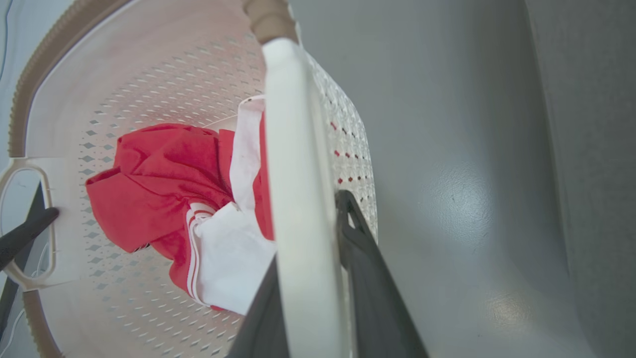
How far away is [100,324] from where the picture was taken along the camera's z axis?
200 mm

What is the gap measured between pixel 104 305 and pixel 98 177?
0.115 m

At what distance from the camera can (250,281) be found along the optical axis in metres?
0.178

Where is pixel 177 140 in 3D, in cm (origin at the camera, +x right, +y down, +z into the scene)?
(-11.7, -3.0, 20.0)

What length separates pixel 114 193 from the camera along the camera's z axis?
194mm

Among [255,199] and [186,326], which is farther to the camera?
[186,326]

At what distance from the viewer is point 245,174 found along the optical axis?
0.167 m

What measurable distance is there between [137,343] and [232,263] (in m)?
0.127

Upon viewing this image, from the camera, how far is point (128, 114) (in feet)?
0.693

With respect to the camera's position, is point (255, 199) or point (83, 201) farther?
point (83, 201)

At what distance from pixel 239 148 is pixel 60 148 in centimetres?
16.8

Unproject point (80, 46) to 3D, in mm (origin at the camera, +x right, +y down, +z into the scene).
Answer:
(-133, -73, 128)

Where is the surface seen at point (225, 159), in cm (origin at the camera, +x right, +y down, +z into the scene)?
(-7.8, -1.5, 20.4)

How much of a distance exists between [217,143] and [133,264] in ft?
0.483

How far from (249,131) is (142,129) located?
0.118m

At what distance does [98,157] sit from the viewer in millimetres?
222

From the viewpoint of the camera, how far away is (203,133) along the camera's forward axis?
0.703 feet

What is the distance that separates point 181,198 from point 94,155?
11.4cm

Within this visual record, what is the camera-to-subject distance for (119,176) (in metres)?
0.196

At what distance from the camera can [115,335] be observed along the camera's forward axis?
0.200m
